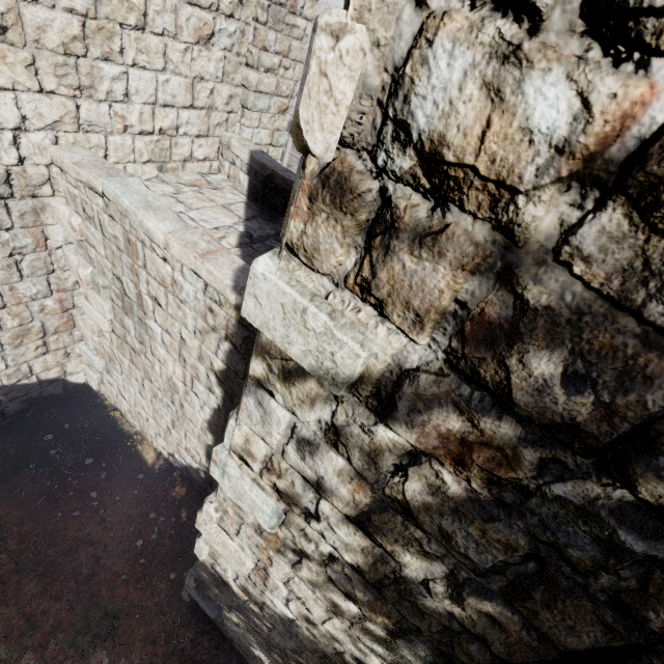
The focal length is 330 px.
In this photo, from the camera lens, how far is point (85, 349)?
7.14 metres

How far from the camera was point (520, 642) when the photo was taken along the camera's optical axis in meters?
1.51

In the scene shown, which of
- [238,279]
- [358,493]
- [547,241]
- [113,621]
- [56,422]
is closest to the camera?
[547,241]

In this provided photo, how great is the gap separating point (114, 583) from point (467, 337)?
7690 millimetres

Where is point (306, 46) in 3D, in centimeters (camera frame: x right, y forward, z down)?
(-52, 675, -581)

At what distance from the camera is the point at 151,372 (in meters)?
5.91

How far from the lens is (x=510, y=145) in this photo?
0.79m

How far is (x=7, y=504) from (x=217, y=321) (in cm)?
602

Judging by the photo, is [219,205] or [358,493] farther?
[219,205]

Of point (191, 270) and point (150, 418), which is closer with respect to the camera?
point (191, 270)

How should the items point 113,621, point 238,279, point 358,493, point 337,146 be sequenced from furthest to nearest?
point 113,621, point 238,279, point 358,493, point 337,146

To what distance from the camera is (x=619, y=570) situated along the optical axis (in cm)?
108

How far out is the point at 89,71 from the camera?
15.3ft

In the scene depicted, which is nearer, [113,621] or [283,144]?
[113,621]

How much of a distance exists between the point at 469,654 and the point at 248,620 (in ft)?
11.8

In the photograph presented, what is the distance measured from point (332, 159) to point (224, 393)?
4263mm

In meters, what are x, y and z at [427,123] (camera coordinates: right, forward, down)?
(0.25, 0.86, -0.54)

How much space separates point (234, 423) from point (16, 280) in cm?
596

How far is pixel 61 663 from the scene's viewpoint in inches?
196

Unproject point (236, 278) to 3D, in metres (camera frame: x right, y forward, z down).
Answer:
(-1.08, 3.72, -0.60)

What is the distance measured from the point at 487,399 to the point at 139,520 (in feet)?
25.5

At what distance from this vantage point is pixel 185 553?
6348mm

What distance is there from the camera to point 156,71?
208 inches
